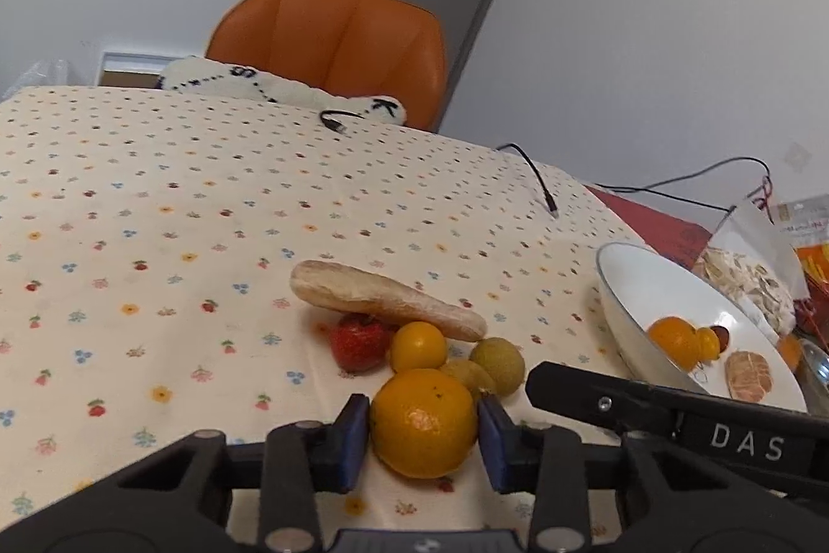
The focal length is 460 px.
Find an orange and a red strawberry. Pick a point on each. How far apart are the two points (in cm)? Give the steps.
Orange: at (422, 417), depth ~ 13.9 cm
Red strawberry: at (360, 339), depth ~ 18.7 cm
Gap in the image plane ~ 3.2 cm
Depth gap = 18.7 - 13.9 = 4.8 cm
Distance = sqrt(gap in the image plane**2 + depth gap**2) = sqrt(3.2**2 + 4.8**2) = 5.8 cm
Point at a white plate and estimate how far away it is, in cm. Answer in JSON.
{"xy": [643, 288], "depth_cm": 34.9}
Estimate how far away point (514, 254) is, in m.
0.35
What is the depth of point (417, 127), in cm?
82.2
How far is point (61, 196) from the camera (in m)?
0.20
